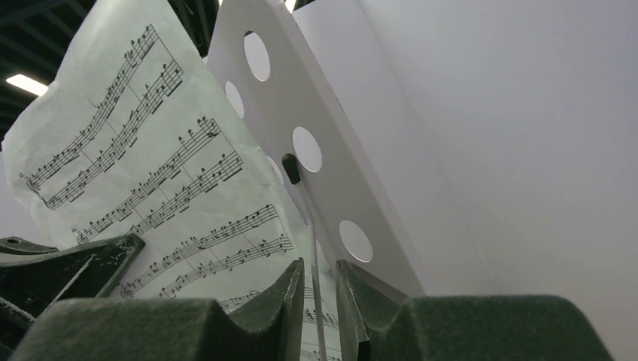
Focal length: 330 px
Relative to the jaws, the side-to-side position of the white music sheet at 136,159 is 115 millimeters to the left.
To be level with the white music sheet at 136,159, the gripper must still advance 79 millimeters.
